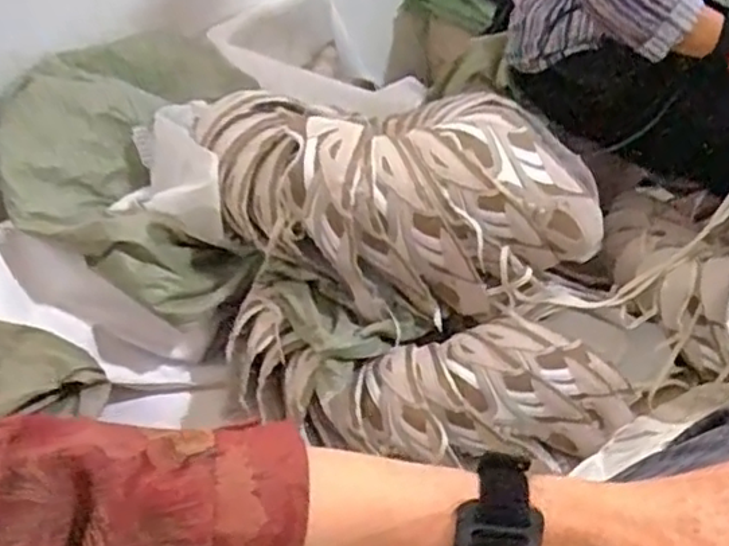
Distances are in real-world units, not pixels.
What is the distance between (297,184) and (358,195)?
2.75 inches

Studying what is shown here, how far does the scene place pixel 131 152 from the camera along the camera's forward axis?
105.3cm

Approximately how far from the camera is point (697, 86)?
99.5 centimetres

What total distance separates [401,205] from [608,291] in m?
0.330

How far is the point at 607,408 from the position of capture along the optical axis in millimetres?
905

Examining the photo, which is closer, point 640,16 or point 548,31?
point 640,16

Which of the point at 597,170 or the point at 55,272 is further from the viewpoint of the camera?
the point at 597,170

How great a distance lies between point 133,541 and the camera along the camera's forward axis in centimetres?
28.2

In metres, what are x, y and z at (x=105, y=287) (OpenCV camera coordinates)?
(-0.298, 0.022, 0.960)

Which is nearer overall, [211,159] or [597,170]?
[211,159]

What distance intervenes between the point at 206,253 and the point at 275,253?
0.096 meters

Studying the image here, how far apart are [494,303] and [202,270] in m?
0.358

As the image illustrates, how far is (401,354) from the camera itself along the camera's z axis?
92.1 centimetres

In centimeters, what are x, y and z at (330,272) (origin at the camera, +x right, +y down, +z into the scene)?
(-3.6, 0.2, 90.7)

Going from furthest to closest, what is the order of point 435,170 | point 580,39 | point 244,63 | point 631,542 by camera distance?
point 244,63, point 580,39, point 435,170, point 631,542

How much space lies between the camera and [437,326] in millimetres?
948

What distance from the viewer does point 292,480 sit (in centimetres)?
30.4

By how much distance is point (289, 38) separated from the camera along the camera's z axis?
4.772ft

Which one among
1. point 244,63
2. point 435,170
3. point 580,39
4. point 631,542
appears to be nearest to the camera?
point 631,542

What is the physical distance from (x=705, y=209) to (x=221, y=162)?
2.143 feet

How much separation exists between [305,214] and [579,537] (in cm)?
62.5

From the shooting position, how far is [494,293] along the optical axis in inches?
37.09

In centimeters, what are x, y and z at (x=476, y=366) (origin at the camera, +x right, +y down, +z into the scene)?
(13.2, 11.0, 88.4)
